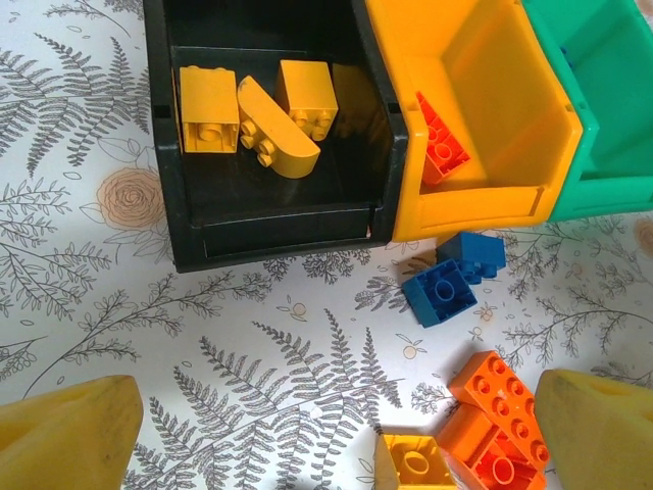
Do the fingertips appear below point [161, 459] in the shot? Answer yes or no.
No.
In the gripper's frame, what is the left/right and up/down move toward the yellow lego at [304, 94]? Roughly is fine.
Shift 0.02 m to the left and 0.05 m up.
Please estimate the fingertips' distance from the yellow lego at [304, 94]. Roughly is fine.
Roughly 0.20 m.
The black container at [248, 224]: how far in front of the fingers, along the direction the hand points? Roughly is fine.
0.11 m more.
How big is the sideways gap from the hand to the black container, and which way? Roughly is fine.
Maybe 0.04 m to the left.
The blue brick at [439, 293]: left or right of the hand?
Right for the blue brick at [439, 293].
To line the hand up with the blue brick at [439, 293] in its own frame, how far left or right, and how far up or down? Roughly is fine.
The alignment correction needed for the blue brick at [439, 293] in the tool frame is 0.07 m to the right and 0.06 m down.
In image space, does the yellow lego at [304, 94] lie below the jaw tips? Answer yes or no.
No.
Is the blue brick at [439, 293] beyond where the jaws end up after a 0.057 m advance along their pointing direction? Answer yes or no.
Yes.
